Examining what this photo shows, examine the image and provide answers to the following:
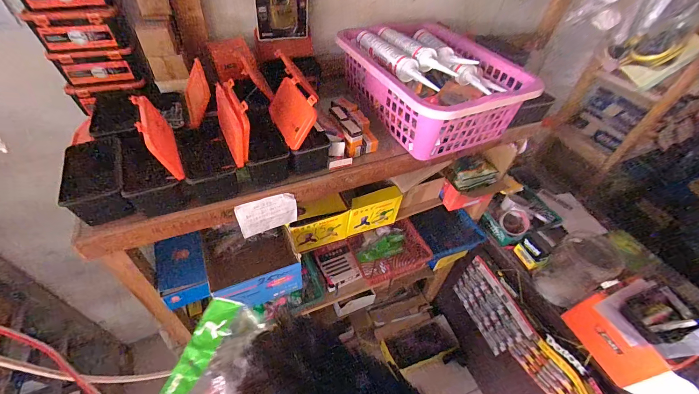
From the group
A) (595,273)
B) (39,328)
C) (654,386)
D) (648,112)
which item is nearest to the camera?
(654,386)

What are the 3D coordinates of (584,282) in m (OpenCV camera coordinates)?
(0.714, 0.259, 0.932)

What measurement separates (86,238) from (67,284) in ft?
3.063

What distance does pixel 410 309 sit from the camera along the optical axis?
1.478m

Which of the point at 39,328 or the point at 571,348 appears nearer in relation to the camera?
the point at 571,348

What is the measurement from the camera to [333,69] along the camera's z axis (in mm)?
782

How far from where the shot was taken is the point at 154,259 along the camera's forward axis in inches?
26.02

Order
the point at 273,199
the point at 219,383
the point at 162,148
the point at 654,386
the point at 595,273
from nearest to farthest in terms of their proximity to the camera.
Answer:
the point at 219,383 < the point at 162,148 < the point at 273,199 < the point at 654,386 < the point at 595,273

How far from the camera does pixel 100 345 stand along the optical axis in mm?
1263

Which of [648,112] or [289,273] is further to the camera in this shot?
[648,112]

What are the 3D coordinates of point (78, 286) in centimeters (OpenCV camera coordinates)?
(-103.0, 34.0, 116.8)

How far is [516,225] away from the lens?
103.2cm

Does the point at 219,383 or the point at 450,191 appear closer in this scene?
the point at 219,383

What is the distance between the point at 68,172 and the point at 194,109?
0.739 feet

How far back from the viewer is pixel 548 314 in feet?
3.081

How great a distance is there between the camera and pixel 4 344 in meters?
0.891

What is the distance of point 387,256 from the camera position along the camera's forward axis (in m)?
1.016

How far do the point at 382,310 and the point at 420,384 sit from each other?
37.4 cm

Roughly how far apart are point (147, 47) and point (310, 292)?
2.378ft

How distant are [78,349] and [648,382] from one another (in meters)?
1.808

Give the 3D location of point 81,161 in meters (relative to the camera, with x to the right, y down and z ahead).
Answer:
(-0.409, -0.055, 0.468)

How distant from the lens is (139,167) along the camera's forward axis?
0.514 m

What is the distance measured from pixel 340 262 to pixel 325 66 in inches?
23.25
